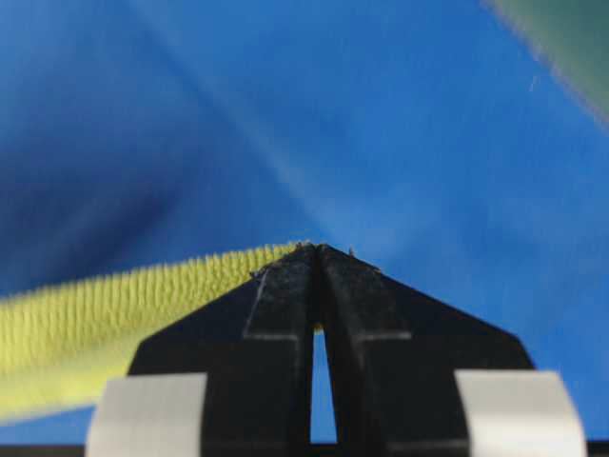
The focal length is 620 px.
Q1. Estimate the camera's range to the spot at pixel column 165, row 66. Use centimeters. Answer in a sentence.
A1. From the viewpoint of this photo, the spot at pixel column 165, row 66 is 33.8 cm away.

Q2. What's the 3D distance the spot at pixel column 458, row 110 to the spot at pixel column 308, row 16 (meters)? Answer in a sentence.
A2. Measured point to point, the spot at pixel column 458, row 110 and the spot at pixel column 308, row 16 are 0.099 m apart.

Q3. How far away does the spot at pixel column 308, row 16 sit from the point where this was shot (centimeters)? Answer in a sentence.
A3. Looking through the camera, the spot at pixel column 308, row 16 is about 34.7 cm away.

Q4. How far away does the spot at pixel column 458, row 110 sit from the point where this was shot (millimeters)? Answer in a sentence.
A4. The distance from the camera to the spot at pixel column 458, row 110 is 340 mm.

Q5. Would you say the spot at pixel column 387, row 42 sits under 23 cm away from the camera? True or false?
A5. False.

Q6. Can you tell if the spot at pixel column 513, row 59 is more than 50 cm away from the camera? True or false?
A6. False.

